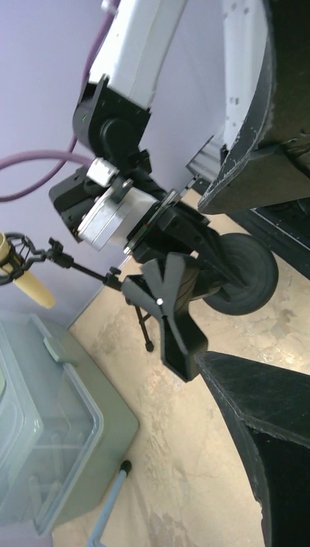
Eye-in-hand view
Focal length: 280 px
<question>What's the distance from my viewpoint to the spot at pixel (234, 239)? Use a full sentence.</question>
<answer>The camera is separated from the spot at pixel (234, 239) by 0.355 metres.</answer>
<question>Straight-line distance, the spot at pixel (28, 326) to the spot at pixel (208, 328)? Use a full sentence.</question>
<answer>The direct distance between the spot at pixel (28, 326) and the spot at pixel (208, 328) works out to 0.435 metres.</answer>
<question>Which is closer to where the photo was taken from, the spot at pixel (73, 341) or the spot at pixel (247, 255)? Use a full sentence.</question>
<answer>The spot at pixel (73, 341) and the spot at pixel (247, 255) differ in depth, and the closer of them is the spot at pixel (247, 255).</answer>
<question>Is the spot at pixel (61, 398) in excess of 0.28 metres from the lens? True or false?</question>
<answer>true</answer>
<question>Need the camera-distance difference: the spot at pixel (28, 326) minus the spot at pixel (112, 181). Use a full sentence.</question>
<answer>The difference in camera distance, the spot at pixel (28, 326) minus the spot at pixel (112, 181), is 0.440 metres.</answer>
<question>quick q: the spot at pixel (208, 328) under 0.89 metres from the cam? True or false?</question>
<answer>true</answer>
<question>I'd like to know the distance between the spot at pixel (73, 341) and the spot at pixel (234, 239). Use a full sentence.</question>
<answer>Going straight from the spot at pixel (73, 341) to the spot at pixel (234, 239) covers 0.538 metres.</answer>
